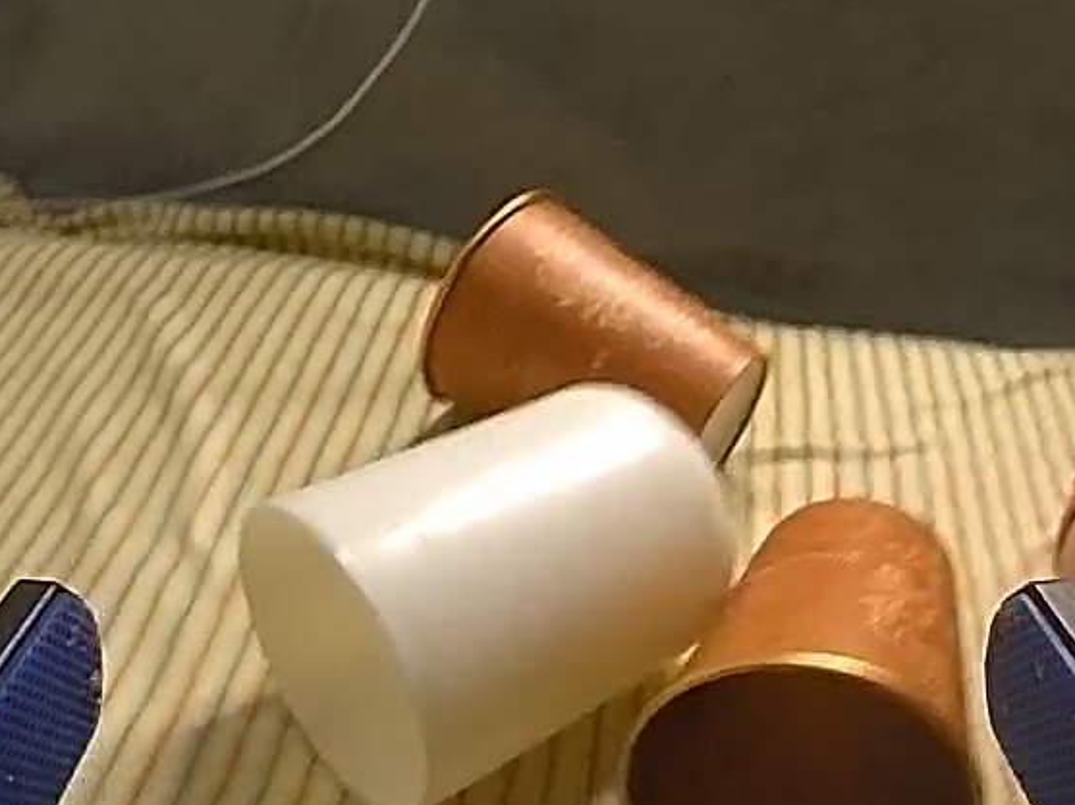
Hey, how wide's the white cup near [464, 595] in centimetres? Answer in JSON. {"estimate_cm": 6.8}
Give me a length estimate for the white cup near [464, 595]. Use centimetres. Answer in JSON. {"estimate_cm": 10.9}
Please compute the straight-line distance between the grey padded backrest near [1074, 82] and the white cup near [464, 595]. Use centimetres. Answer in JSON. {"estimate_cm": 35.4}
